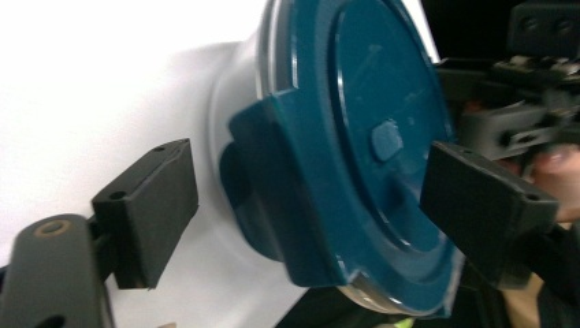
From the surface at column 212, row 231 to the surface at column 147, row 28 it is 3.5 inches.
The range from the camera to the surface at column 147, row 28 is 4.7 inches.
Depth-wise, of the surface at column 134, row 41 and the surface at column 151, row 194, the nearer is the surface at column 151, row 194.
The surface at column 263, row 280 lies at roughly 5.4 inches from the camera.
